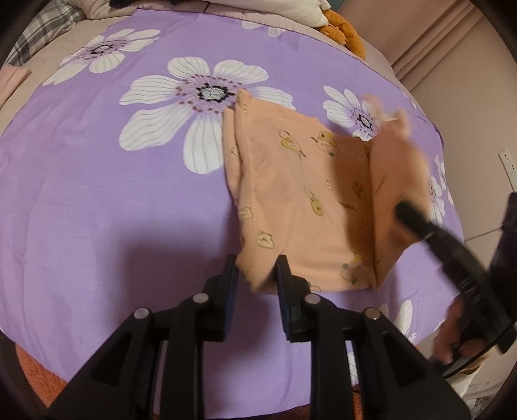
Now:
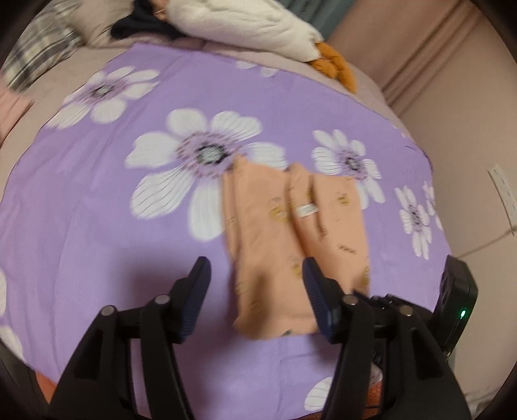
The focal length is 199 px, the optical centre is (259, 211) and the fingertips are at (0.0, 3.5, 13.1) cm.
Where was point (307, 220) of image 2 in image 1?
[320, 156]
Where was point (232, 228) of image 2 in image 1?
[234, 159]
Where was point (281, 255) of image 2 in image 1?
[291, 187]
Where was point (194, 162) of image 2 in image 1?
[193, 98]
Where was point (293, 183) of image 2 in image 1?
[305, 121]
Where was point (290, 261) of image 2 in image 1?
[303, 195]
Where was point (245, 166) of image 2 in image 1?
[250, 101]
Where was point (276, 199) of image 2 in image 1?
[284, 135]
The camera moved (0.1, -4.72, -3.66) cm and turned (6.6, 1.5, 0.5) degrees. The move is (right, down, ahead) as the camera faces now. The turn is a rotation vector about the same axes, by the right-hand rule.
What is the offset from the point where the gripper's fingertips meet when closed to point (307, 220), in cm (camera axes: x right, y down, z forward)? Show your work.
Match in image 1: (320, 156)
Lens distortion: small
Without the rotation = (320, 156) rotated by (-6.6, -1.5, -0.5) degrees = (313, 180)
Disparity in y = 180 - 220 = -40 px
Pixels from centre = 180 - 211 = -31 px
Depth = (focal length · move down - pixels from centre · move ahead) / disparity = (199 · (-4.72) - (-31) · (-3.66)) / (-40) = (-939.28 - 113.46) / (-40) = -1052.74 / (-40) = 26.3 cm
Right of the camera = (x - centre x) · depth / focal length = (307 - 259) · 26.3 / 199 = 6.3 cm
Down from the camera = (y - centre y) · depth / focal length = (220 - 211) · 26.3 / 199 = 1.2 cm
From the fingertips = (right, down, depth) - fingertips = (6.3, 1.2, 26.3) - (0.0, 3.5, 13.1) = (6.3, -2.3, 13.2) cm
Would the fingertips close on that exact spot? no
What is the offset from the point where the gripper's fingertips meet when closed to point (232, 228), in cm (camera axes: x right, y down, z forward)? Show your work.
Match in image 1: (234, 159)
Lens distortion: small
Without the rotation = (234, 159) rotated by (-6.6, -1.5, -0.5) degrees = (229, 183)
Disparity in y = 183 - 228 = -45 px
Pixels from centre = 183 - 211 = -28 px
Depth = (focal length · move down - pixels from centre · move ahead) / disparity = (199 · (-4.72) - (-28) · (-3.66)) / (-45) = (-939.28 - 102.48) / (-45) = -1041.76 / (-45) = 23.2 cm
Right of the camera = (x - centre x) · depth / focal length = (232 - 259) · 23.2 / 199 = -3.1 cm
Down from the camera = (y - centre y) · depth / focal length = (228 - 211) · 23.2 / 199 = 2.0 cm
From the fingertips = (right, down, depth) - fingertips = (-3.1, 2.0, 23.2) - (0.0, 3.5, 13.1) = (-3.1, -1.5, 10.1) cm
Would the fingertips close on that exact spot? no
